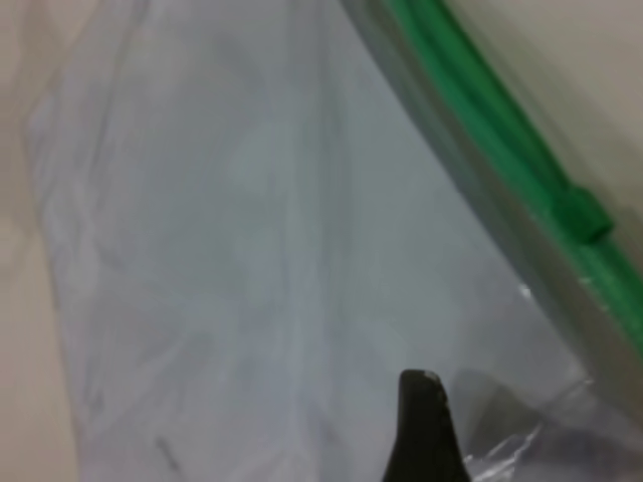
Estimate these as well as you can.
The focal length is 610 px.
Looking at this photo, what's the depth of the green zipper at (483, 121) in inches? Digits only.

6.1

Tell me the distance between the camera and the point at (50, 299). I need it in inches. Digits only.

12.3

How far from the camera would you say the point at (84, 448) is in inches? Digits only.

10.7

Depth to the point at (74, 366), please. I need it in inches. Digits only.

11.3

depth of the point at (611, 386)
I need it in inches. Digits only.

5.1

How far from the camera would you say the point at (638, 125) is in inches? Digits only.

5.2

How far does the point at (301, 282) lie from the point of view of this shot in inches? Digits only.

7.6

